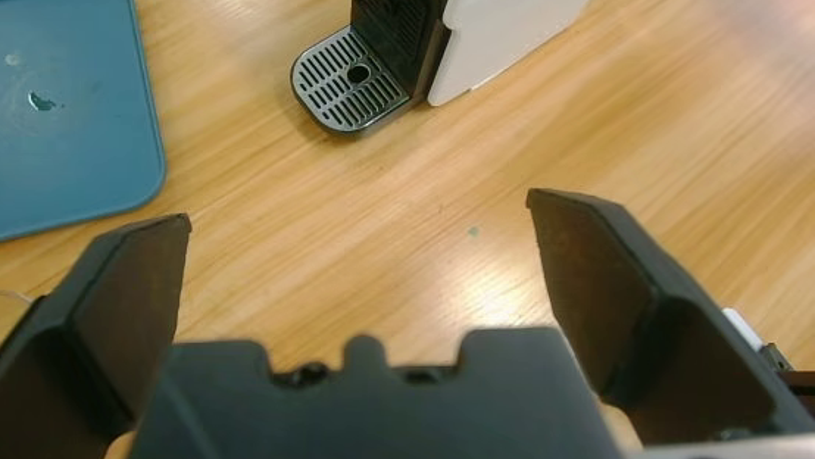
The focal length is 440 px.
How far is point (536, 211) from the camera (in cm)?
11.6
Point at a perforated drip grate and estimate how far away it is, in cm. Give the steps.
Location: (342, 83)
Opposite edges: (313, 46), (373, 123)
Span in the image = sqrt((373 - 313)^2 + (123 - 46)^2) = 98 px
Physical span: about 8.2 cm
Depth = focal length * physical span / span in the image = 440 * 8.2 / 98 = 36.8 cm
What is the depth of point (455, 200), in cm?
36.3
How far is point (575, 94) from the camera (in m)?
0.395
